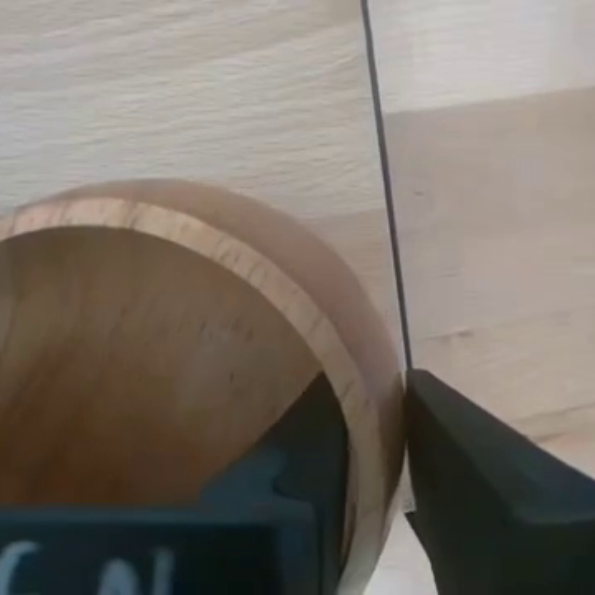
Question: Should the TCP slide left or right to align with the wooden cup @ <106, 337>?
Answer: The answer is left.

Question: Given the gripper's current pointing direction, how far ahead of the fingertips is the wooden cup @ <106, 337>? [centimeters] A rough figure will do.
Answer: 3 centimeters forward.

